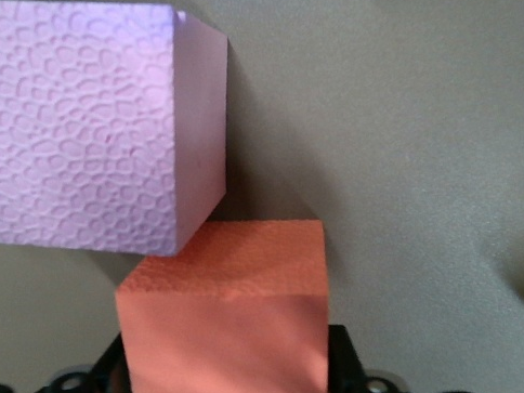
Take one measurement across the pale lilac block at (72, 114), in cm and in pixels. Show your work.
Physical size ~ 5.8 cm
Opposite edges: (67, 247), (77, 2)
Size in pixels = sqrt((77 - 67)**2 + (247 - 2)**2) = 245 px
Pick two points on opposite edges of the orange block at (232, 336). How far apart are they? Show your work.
Physical size ~ 5.6 cm
Opposite edges: (122, 336), (326, 336)
Size in pixels = 326 - 122 = 204 px
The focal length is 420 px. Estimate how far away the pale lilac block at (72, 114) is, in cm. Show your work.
Distance = focal length * physical size / size in pixels = 420 * 5.8 / 245 = 9.9 cm
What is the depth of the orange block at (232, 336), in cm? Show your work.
Distance = focal length * physical size / size in pixels = 420 * 5.6 / 204 = 11.5 cm
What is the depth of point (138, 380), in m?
0.121
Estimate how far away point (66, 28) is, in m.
0.092
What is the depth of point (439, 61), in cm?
14.6
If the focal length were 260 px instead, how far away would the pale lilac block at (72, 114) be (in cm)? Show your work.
Distance = focal length * physical size / size in pixels = 260 * 5.8 / 245 = 6.2 cm
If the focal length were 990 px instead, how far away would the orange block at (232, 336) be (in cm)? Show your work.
Distance = focal length * physical size / size in pixels = 990 * 5.6 / 204 = 27.2 cm
